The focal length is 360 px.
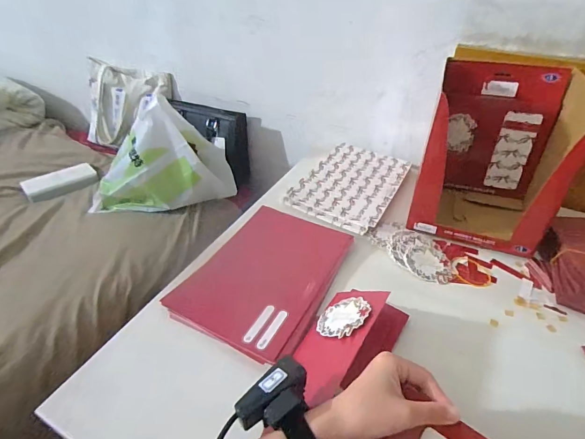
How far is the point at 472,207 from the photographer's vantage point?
0.698 meters

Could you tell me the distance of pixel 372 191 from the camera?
70.3cm

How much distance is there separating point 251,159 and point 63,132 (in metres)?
0.705

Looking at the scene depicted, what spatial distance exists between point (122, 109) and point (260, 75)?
1.500ft

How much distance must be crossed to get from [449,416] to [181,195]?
685 mm

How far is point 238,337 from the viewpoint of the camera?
1.456 ft

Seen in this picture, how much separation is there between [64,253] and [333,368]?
2.016 ft

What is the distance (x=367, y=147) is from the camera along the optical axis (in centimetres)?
87.1

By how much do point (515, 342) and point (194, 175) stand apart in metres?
0.661

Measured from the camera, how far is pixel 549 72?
2.000ft

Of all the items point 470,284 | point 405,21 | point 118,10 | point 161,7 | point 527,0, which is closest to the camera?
point 470,284

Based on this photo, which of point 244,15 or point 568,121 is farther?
point 244,15

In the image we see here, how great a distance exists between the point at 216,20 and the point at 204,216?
476 mm

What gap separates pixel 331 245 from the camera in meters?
0.578

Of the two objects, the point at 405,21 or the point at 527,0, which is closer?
the point at 527,0

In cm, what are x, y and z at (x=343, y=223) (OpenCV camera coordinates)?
(9.0, 0.8, 62.8)

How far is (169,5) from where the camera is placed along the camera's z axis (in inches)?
35.30

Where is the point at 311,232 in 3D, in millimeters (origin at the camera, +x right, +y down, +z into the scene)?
(31, 22, 602)

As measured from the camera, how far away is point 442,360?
44.4 centimetres

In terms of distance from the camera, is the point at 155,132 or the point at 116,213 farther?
the point at 116,213

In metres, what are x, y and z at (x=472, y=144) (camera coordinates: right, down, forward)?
(0.347, -0.145, 0.690)

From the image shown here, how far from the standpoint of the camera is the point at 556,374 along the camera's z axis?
17.08 inches

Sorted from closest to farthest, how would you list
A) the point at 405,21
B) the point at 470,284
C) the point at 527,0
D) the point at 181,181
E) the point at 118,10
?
the point at 470,284
the point at 527,0
the point at 405,21
the point at 181,181
the point at 118,10
